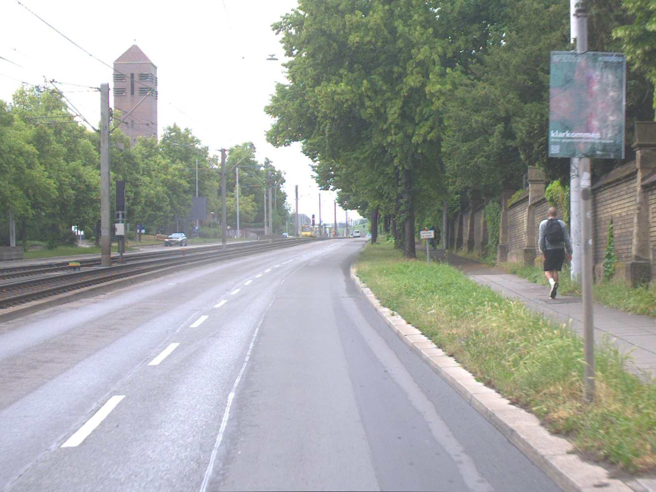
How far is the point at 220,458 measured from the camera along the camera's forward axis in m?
9.68

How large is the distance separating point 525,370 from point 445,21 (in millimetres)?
45504

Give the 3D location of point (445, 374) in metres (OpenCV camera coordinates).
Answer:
(1.24, 1.36, 14.94)

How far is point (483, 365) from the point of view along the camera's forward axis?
1461 cm

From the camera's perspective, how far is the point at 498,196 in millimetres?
59234

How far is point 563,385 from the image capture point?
11287mm

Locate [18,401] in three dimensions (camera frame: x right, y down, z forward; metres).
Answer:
(-2.89, 1.44, 13.09)

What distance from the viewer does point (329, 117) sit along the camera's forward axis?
59.5 m

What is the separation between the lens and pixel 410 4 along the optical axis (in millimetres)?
57918

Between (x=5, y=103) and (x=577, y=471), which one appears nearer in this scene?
(x=577, y=471)

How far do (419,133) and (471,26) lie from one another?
17.9 feet

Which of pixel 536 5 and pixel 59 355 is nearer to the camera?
pixel 59 355

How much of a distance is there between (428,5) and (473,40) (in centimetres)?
627

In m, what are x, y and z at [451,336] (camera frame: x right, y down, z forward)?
(1.62, 1.18, 18.43)

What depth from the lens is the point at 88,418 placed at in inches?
465

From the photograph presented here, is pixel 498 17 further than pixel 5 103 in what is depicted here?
No

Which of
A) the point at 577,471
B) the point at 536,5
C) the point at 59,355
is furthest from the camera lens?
the point at 536,5

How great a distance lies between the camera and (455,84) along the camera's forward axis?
176 ft

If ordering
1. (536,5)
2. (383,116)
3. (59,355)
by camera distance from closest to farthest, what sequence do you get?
(59,355), (536,5), (383,116)

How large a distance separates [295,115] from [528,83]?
539 inches

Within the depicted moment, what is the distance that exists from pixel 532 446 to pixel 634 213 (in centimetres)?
1778

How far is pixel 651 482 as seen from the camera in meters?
7.92

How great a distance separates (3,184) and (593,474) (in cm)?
7114
